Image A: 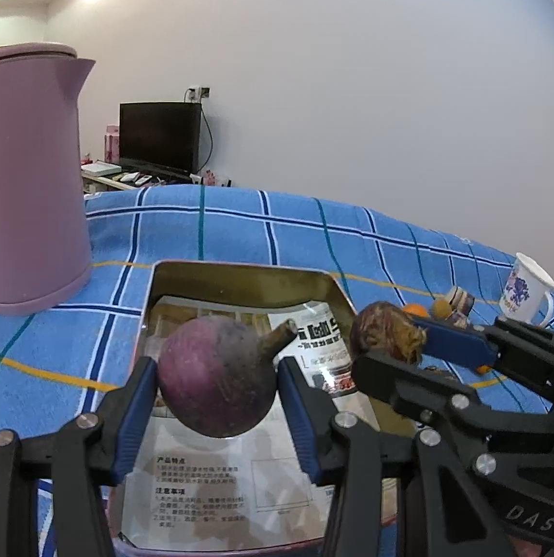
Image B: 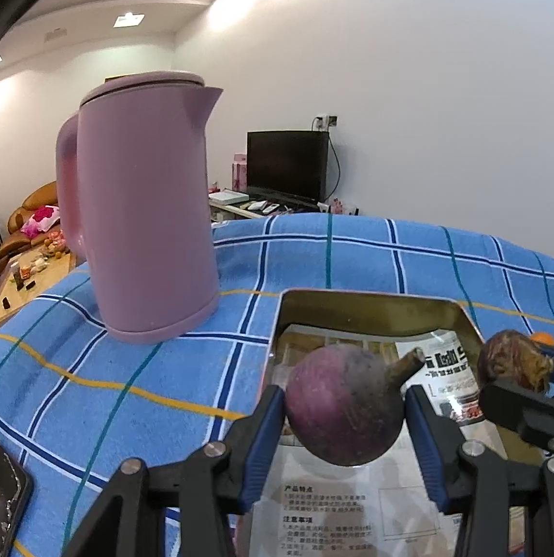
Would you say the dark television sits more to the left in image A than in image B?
Yes
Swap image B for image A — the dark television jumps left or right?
Left
